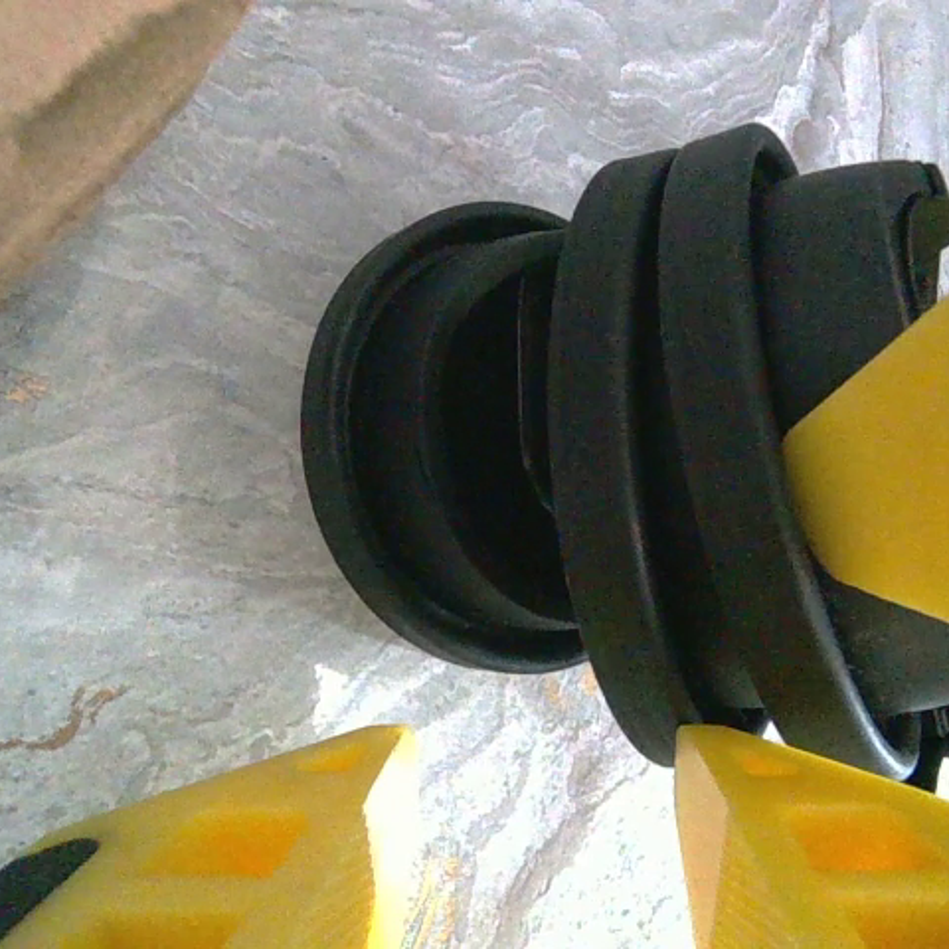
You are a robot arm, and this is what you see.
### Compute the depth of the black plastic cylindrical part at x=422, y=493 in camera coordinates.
11.6 cm.

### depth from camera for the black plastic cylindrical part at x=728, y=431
7.4 cm.

